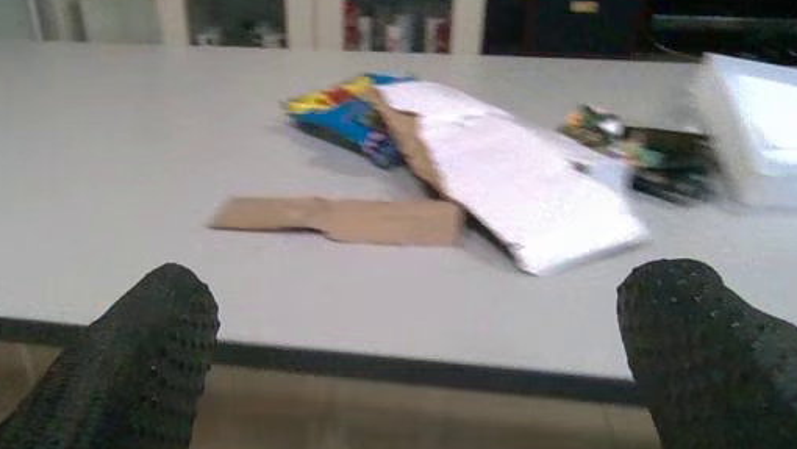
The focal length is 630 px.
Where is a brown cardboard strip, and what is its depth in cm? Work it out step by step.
Location: (358, 221)
Endpoints: (215, 217), (461, 223)
Apparent span = √((461 - 215)² + (223 - 217)²) = 246 px
Real span ≈ 16.0 cm
Depth = focal length × real span / apparent span = 630 × 16.0 / 246 = 41.0 cm
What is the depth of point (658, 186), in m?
0.445
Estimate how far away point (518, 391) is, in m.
0.280
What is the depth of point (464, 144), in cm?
46.1
